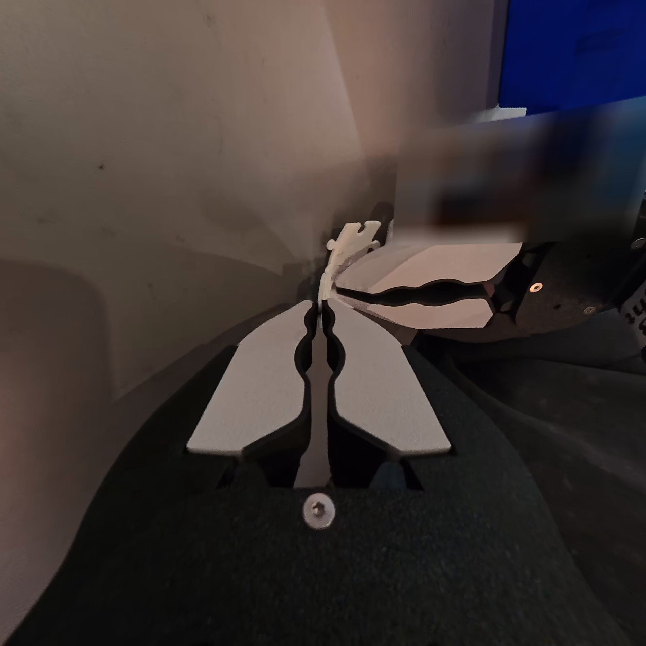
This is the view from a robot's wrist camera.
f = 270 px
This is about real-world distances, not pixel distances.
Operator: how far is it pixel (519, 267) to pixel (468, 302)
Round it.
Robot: That's roughly 3 cm.
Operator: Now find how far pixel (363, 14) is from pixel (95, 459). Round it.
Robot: Somewhere around 21 cm.
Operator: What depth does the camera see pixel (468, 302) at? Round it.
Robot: The depth is 15 cm.
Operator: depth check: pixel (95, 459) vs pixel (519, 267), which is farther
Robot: The more distant is pixel (519, 267).
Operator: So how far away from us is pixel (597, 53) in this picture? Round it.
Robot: 19 cm.
